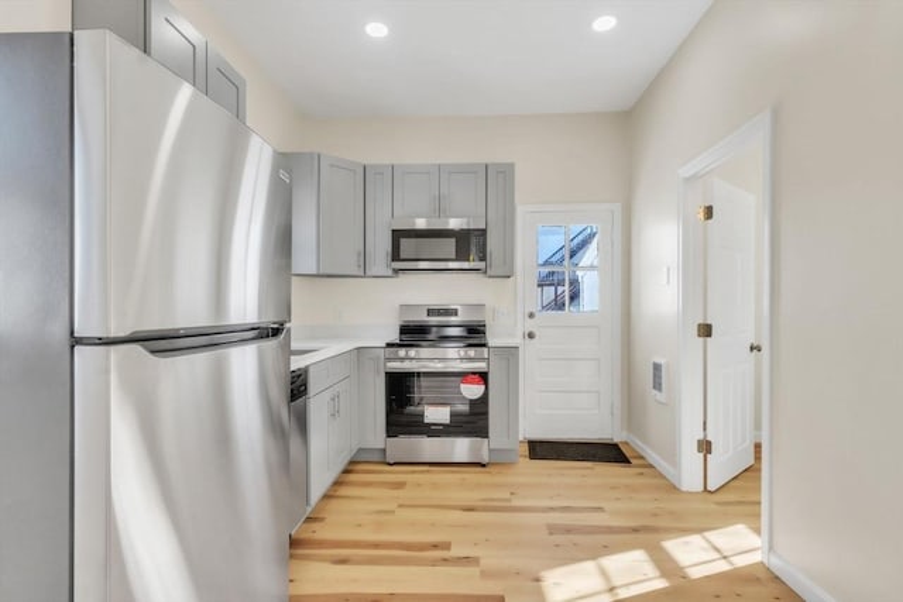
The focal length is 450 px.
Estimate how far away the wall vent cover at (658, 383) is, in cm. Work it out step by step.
Opposite edges: (658, 359), (658, 401)
Actual size ~ 30.2 cm
Apparent size = 401 - 359 = 42 px
Distance from the camera = focal length * actual size / apparent size = 450 * 30.2 / 42 = 323.6 cm
